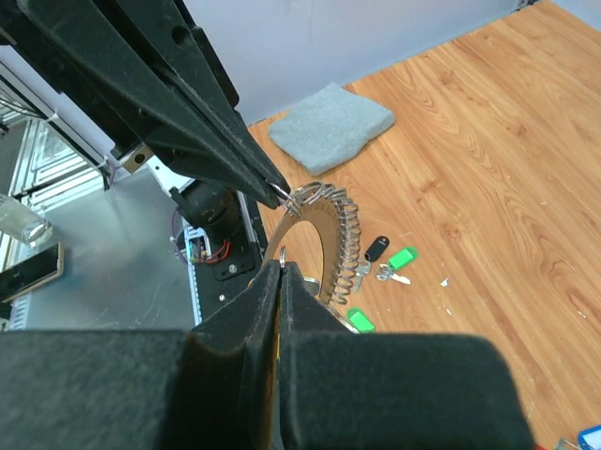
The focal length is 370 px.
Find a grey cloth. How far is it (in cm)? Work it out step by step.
Location: (324, 130)
Edge pixels: (292, 157), (364, 97)
Apparent size = √((364 − 292)² + (157 − 97)²) = 94 px
Real size ≈ 19.0 cm
Distance = focal length × real size / apparent size = 370 × 19.0 / 94 = 74.8 cm
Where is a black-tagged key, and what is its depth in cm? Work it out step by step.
Location: (377, 248)
Edge pixels: (367, 260), (386, 237)
Apparent size = √((386 − 367)² + (260 − 237)²) = 30 px
Real size ≈ 4.8 cm
Distance = focal length × real size / apparent size = 370 × 4.8 / 30 = 59.2 cm
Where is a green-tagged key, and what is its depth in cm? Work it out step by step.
Location: (408, 253)
Edge pixels: (390, 266), (415, 250)
Apparent size = √((415 − 390)² + (266 − 250)²) = 30 px
Real size ≈ 4.6 cm
Distance = focal length × real size / apparent size = 370 × 4.6 / 30 = 56.7 cm
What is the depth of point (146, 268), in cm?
66.9
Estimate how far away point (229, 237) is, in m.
0.635
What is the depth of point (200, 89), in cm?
15.6
